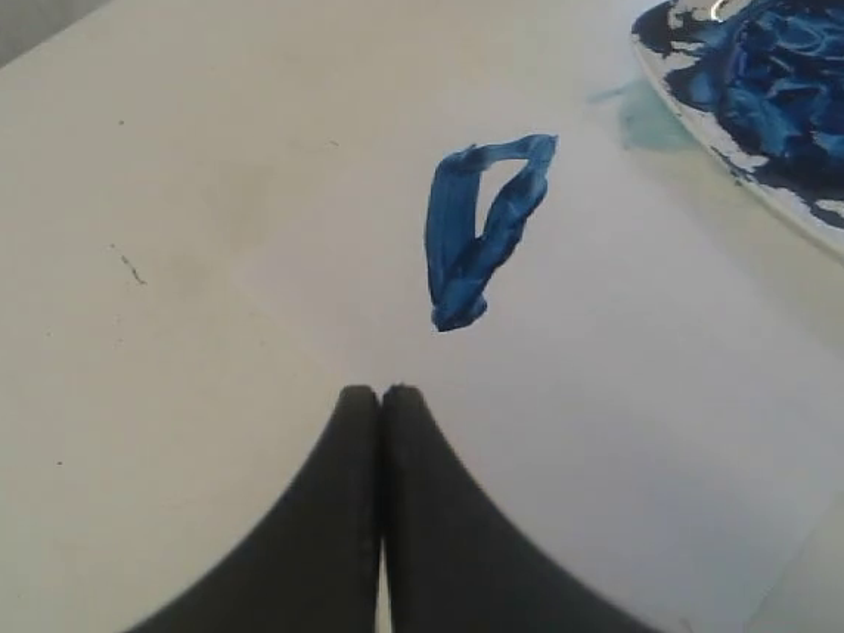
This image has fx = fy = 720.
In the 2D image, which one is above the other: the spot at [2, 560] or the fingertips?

the fingertips

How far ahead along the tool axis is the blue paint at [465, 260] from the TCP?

10.3in

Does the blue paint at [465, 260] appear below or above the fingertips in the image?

above

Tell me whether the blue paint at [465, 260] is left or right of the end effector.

right

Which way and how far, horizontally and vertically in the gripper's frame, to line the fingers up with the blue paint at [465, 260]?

2.0in to the right, then 2.8in down

